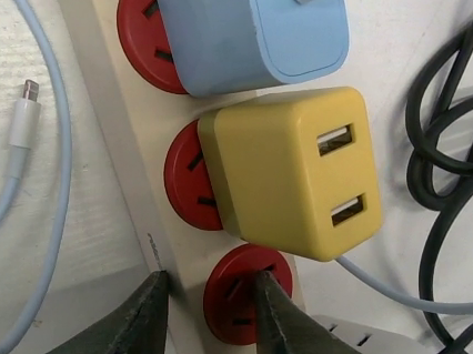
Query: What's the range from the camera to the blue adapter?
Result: 99 mm
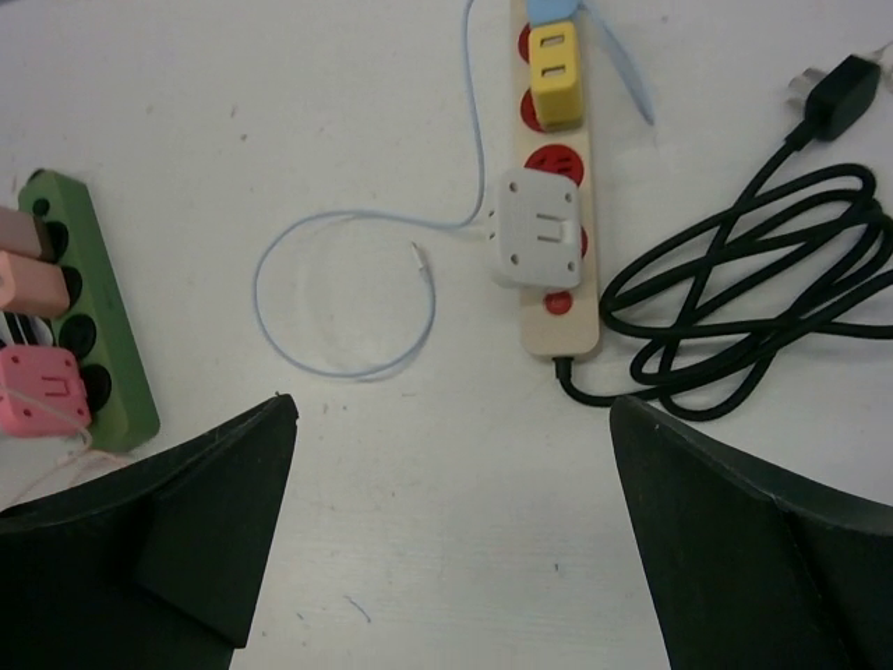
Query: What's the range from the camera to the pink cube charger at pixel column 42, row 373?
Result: 382 mm
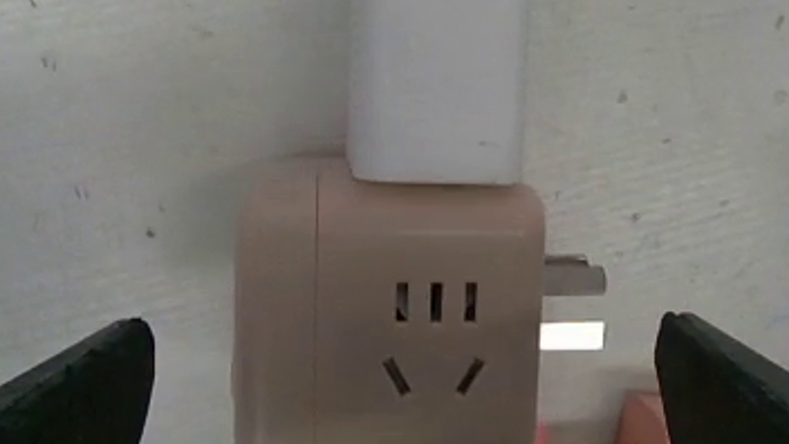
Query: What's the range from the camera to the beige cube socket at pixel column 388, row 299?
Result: 158 mm
